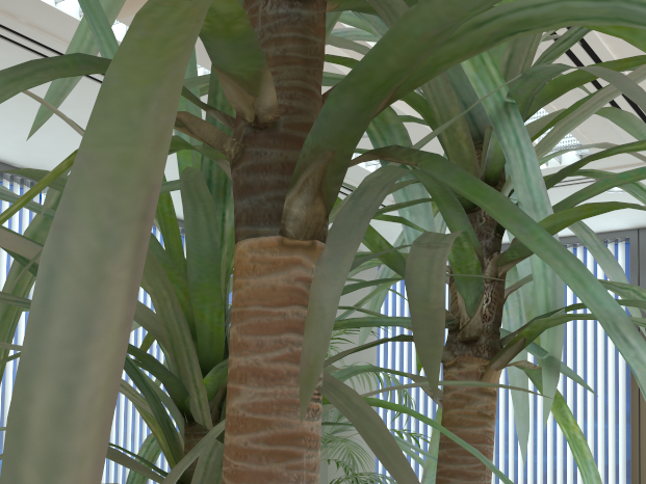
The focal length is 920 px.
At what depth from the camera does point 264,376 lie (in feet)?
1.41

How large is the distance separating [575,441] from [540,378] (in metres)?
0.06

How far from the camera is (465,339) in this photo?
0.62 m

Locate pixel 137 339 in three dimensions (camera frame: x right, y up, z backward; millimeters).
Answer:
(-1369, -712, -6712)

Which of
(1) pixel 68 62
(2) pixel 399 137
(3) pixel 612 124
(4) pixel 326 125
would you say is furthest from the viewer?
(3) pixel 612 124

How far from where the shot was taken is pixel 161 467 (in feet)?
22.4

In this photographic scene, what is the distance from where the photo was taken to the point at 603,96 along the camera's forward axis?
2.06ft

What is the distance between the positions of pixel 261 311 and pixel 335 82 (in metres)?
0.28

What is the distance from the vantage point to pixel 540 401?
295 inches

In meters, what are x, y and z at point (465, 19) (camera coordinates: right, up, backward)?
(0.05, 0.08, -0.36)

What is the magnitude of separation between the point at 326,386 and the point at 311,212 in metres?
0.09

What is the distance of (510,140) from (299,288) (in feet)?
0.79

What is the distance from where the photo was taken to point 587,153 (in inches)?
219

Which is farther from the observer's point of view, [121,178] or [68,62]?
[68,62]

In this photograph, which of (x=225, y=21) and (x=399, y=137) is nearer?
(x=225, y=21)

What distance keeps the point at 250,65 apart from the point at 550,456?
7.39 metres

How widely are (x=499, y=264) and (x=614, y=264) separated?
274 millimetres

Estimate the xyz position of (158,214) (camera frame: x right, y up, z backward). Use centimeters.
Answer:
(-11, 2, -62)

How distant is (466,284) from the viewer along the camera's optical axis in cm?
60

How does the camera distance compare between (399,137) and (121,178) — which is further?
(399,137)

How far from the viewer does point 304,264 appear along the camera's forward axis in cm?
44

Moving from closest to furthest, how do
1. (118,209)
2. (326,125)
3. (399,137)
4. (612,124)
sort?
(118,209) → (326,125) → (399,137) → (612,124)

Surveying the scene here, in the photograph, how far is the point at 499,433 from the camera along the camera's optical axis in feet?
25.0
